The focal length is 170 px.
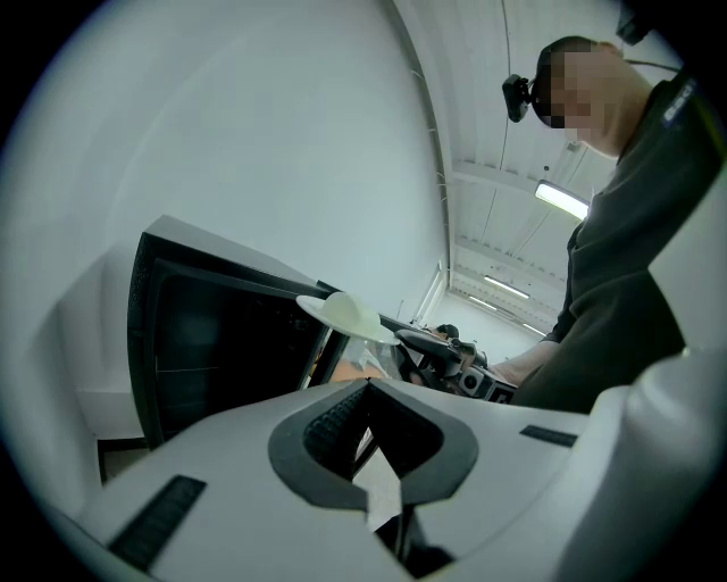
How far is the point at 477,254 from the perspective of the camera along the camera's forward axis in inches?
127.66

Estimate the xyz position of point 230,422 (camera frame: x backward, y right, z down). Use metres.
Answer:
(-0.045, -0.051, 0.050)

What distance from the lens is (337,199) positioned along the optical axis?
0.94m

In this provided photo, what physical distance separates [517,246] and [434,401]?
375.2 centimetres

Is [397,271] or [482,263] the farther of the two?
[482,263]

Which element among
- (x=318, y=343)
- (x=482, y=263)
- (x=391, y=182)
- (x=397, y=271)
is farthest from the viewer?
(x=482, y=263)

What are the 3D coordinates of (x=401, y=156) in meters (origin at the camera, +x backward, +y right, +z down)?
(-1.206, 0.305, -1.132)

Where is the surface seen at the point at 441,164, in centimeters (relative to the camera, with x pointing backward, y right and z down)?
(-173.5, 94.1, -157.0)

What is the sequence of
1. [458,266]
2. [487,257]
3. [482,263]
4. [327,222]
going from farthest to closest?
[458,266]
[482,263]
[487,257]
[327,222]

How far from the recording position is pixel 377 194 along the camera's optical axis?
1194 mm

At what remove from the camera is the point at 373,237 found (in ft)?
4.46

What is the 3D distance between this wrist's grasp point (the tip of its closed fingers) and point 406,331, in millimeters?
137

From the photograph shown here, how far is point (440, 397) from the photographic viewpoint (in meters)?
0.07

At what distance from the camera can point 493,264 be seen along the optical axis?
3.37 m

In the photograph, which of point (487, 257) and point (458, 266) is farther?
point (458, 266)

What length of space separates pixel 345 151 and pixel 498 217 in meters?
2.62

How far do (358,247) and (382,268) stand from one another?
47.7 centimetres

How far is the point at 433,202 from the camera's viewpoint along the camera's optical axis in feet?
6.87

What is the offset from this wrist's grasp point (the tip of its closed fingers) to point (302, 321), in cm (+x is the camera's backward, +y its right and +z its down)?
(-28.8, -15.9, 2.0)

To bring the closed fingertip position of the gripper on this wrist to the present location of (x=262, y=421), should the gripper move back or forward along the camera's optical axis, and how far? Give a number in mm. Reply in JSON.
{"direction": "back", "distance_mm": 59}

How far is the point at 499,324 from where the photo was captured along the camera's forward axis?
4326 millimetres

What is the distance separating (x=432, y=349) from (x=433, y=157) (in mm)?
2255

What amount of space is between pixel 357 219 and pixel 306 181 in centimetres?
46.8

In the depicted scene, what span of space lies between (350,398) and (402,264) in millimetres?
2024

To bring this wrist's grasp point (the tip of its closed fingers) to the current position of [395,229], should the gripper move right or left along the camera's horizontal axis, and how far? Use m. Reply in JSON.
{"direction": "right", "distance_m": 0.289}

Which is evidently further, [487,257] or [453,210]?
[487,257]

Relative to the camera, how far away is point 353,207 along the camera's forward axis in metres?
1.07
